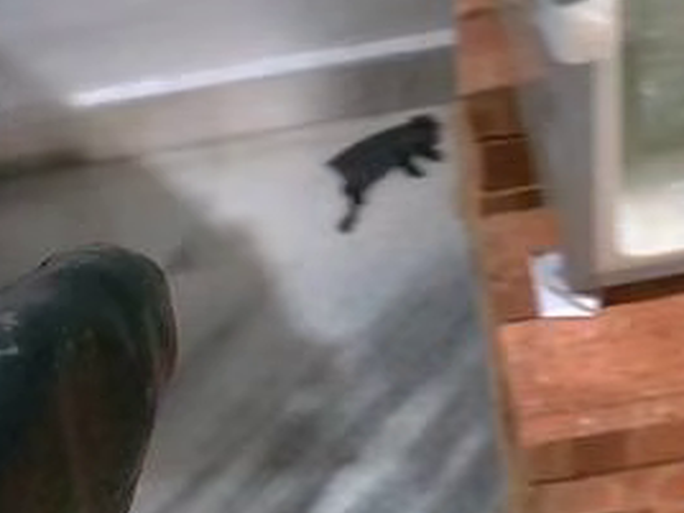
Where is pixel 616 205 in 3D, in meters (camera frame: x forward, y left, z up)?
(0.622, -0.168, 0.031)

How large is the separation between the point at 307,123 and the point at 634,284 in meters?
0.51

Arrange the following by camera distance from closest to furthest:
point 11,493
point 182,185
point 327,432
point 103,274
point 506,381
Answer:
point 11,493 < point 103,274 < point 506,381 < point 327,432 < point 182,185

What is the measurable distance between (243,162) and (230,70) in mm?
98

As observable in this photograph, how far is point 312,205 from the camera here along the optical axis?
104.3 cm

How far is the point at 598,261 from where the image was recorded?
65.3cm

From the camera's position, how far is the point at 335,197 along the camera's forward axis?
104.2 centimetres

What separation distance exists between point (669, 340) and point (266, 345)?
0.41m

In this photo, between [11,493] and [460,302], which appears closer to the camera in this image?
[11,493]

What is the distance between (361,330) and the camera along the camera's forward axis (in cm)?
94.4

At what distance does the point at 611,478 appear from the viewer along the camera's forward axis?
27.34 inches

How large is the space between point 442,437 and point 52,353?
0.81 metres

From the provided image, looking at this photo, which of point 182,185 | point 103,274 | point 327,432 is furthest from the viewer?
point 182,185

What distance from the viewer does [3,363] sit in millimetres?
73

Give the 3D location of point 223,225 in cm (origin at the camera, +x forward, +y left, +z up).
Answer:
(105.1, 11.6, 3.0)

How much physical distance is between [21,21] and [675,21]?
0.63 meters

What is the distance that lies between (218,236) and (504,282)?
1.304 ft

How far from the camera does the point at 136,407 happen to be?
3.76 inches

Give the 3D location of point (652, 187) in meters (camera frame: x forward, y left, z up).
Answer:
(0.683, -0.209, 0.046)

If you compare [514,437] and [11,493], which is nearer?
[11,493]

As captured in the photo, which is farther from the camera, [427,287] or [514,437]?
[427,287]

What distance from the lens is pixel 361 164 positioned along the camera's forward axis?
1.06 meters

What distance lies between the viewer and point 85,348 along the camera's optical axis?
81 mm
